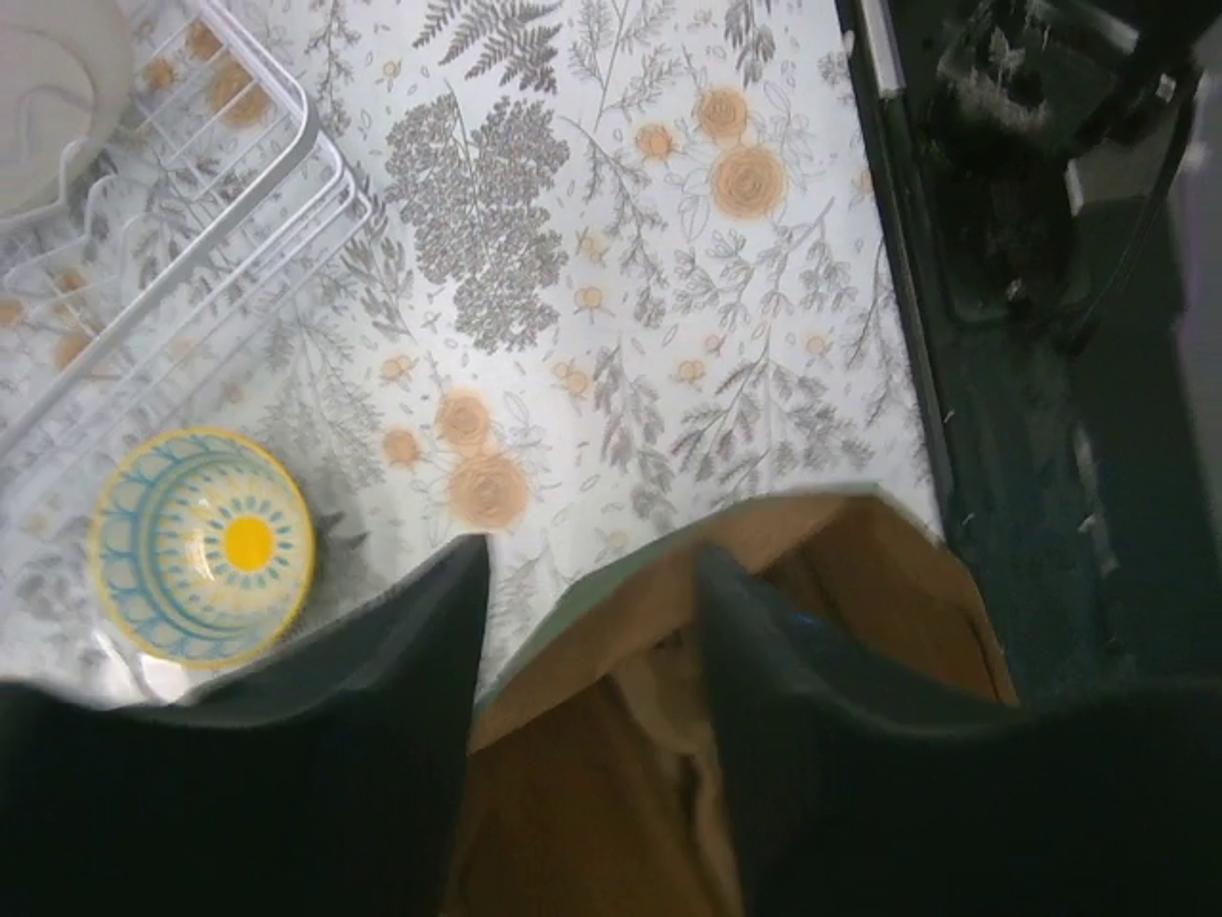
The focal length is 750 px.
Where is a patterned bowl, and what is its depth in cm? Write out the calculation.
Pixel: (201, 539)
Endpoints: (202, 428), (202, 665)
Apparent size = 665 - 428 = 237 px
Physical size ≈ 12.1 cm
Depth = focal length * physical size / apparent size = 750 * 12.1 / 237 = 38.3 cm
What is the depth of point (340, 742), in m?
0.065
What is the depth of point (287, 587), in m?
0.415
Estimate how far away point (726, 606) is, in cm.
11.2
